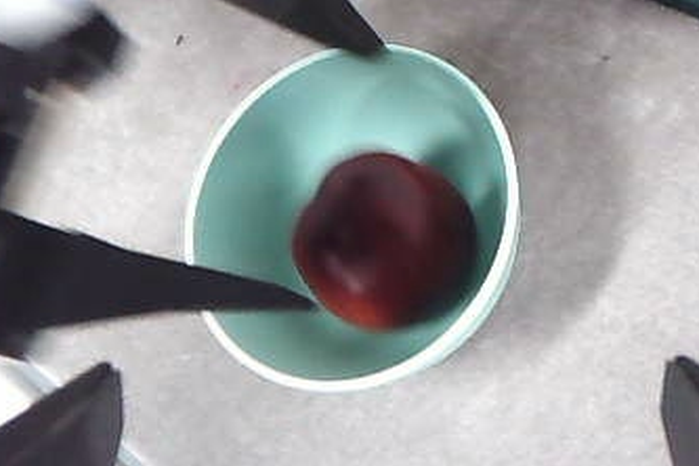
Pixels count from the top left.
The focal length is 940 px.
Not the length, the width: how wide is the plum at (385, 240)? 2.4 inches
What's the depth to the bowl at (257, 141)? 13.8 inches
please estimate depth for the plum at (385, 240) 11.7 inches
